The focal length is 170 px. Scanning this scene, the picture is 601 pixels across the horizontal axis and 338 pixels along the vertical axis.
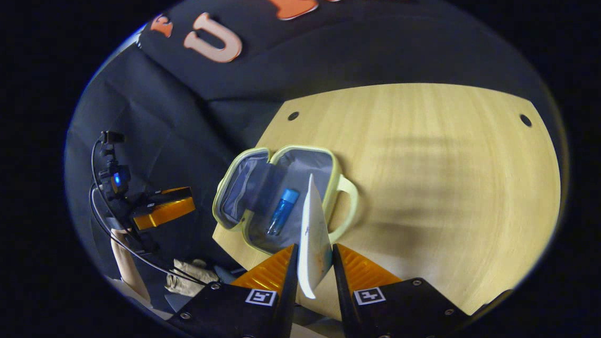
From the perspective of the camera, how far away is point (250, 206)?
407 millimetres

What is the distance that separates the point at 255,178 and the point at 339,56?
48.5cm

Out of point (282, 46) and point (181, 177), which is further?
point (181, 177)

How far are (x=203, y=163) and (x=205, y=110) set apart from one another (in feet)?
1.049

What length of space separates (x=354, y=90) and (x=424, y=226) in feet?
1.712

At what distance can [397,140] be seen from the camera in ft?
1.119

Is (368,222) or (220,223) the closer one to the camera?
(368,222)

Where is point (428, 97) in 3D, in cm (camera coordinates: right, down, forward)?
(34.9, -22.9, 32.6)

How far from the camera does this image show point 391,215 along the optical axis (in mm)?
275

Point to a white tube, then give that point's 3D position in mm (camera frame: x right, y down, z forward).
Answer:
[313, 237], at (8, 55, 110)

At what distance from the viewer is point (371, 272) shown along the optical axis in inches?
3.20

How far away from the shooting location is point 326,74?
18.42 inches

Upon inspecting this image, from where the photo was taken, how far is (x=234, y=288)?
0.205ft

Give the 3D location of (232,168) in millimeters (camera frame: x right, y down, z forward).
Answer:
(-247, -4, 583)

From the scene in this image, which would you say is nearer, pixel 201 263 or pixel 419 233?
pixel 419 233

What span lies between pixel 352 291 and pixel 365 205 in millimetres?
274

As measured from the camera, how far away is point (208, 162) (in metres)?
0.827

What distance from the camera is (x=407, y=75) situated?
0.349 m
